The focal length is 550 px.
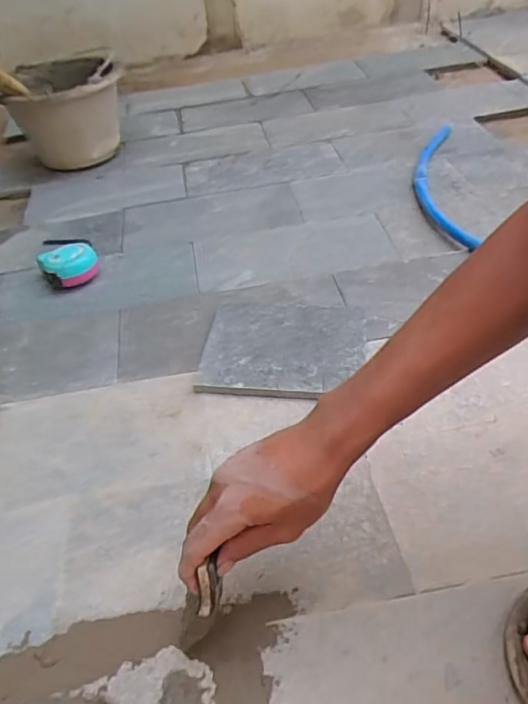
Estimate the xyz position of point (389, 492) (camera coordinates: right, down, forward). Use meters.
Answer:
(0.119, 0.133, 0.524)

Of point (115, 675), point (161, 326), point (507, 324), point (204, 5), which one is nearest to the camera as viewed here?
point (507, 324)

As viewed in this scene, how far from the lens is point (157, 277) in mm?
825

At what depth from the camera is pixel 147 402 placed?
634 mm

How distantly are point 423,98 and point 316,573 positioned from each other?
3.558ft

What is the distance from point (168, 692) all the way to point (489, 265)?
0.388 metres

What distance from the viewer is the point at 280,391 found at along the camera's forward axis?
0.617 m

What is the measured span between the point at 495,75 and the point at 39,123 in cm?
101.6

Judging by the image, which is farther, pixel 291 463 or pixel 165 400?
pixel 165 400

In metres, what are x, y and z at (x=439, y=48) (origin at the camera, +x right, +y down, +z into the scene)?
(0.456, -0.789, 1.443)

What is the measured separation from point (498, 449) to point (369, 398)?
10.01 inches

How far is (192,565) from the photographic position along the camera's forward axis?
37.3 centimetres

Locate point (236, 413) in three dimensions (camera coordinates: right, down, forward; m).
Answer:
(-0.031, 0.068, 0.612)

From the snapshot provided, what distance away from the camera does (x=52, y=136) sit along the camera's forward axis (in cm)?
106.3

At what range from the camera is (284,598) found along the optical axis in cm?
46.1

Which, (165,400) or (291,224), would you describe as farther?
(291,224)

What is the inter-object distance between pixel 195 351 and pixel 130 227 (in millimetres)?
354

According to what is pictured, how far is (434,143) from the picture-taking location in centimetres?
102.2

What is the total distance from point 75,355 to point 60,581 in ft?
0.976

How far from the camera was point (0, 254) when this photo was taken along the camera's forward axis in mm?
904

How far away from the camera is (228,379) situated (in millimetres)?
630

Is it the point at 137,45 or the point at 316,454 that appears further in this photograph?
the point at 137,45

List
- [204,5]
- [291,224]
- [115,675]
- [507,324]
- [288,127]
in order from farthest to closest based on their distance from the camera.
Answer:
[204,5] > [288,127] > [291,224] > [115,675] > [507,324]
